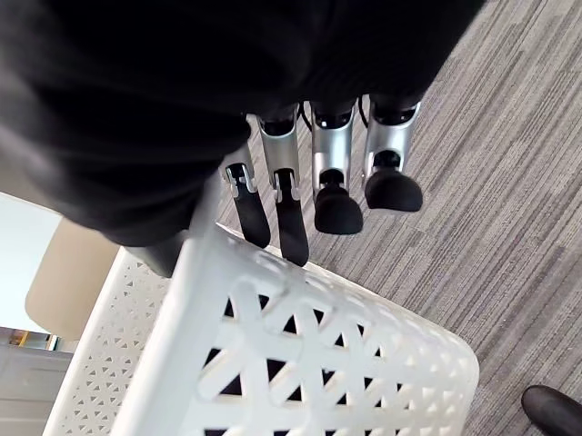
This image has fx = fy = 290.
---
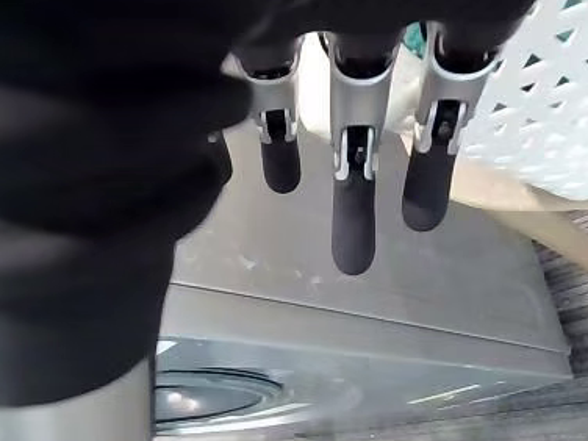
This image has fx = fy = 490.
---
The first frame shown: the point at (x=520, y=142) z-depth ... 636 millimeters
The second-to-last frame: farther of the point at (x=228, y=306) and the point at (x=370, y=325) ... the point at (x=370, y=325)
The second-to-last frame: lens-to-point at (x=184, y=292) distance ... 76 millimeters
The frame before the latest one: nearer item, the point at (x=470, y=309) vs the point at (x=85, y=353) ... the point at (x=85, y=353)
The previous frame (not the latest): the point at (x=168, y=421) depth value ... 74 millimeters
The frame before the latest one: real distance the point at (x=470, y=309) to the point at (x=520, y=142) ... 387 millimeters
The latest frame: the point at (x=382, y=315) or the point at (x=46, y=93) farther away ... the point at (x=382, y=315)
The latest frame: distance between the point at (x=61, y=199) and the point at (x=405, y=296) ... 375 millimeters
